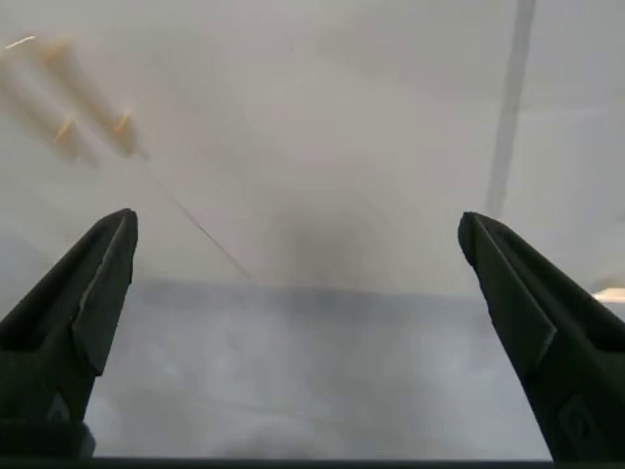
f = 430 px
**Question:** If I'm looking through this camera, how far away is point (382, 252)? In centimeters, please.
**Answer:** It's roughly 61.2 centimeters from the lens.

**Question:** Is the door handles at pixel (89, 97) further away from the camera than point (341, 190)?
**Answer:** no

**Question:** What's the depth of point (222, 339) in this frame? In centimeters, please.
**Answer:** Looks like 93.8 centimeters.

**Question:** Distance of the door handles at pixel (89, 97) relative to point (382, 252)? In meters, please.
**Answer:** Estimated: 0.414 meters.

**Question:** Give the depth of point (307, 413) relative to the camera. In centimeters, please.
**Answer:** Point (307, 413) sits about 82.1 centimeters away.

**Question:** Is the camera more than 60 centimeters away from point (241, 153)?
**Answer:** no

